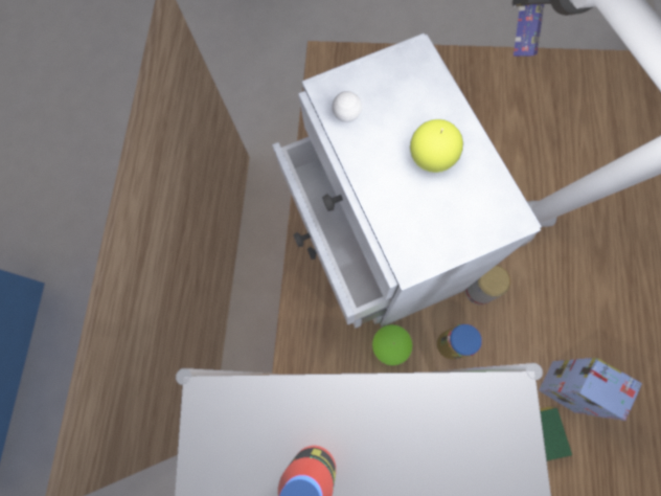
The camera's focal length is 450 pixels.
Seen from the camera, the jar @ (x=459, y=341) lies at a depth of 86.3 cm.
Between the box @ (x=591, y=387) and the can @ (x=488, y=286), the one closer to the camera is the box.
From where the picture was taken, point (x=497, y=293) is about 90.9 cm away.
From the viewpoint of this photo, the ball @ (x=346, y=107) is 62.7 cm away.
